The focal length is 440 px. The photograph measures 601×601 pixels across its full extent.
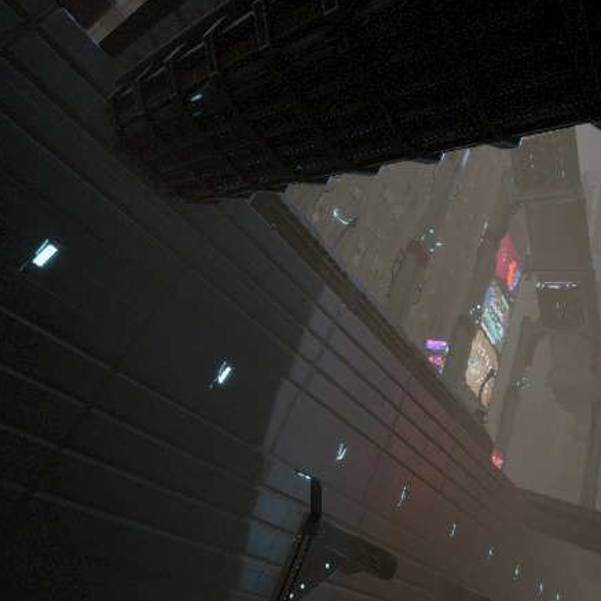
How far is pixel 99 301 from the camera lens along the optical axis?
11160mm

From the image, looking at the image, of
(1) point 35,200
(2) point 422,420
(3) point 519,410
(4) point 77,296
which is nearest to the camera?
(1) point 35,200

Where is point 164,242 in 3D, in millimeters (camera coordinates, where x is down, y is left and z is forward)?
(-1582, 3546, 12033)

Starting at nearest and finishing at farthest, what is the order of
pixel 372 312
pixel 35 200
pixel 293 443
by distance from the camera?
pixel 35 200 → pixel 293 443 → pixel 372 312

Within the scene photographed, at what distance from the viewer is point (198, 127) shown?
8.84 metres

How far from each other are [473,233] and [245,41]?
4456cm

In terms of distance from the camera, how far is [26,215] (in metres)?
10.1

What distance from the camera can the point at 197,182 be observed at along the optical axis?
33.7ft

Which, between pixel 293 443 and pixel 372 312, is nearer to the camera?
pixel 293 443

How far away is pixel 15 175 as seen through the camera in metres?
9.78

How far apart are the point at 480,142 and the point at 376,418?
48.1ft

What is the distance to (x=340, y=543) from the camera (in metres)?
14.5

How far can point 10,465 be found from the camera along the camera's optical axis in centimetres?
998

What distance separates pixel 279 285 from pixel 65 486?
7600 millimetres

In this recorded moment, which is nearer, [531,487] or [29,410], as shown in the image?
[29,410]

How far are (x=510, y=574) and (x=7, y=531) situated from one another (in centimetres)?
3195

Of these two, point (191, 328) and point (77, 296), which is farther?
point (191, 328)

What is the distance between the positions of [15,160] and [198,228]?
173 inches

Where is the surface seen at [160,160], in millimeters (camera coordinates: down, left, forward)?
(-3308, 3219, 10444)

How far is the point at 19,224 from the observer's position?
9976mm

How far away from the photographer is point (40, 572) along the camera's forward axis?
10.7m

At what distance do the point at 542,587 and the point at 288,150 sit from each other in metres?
41.8

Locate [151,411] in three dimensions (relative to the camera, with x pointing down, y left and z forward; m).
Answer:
(2.79, 3.72, 11.97)
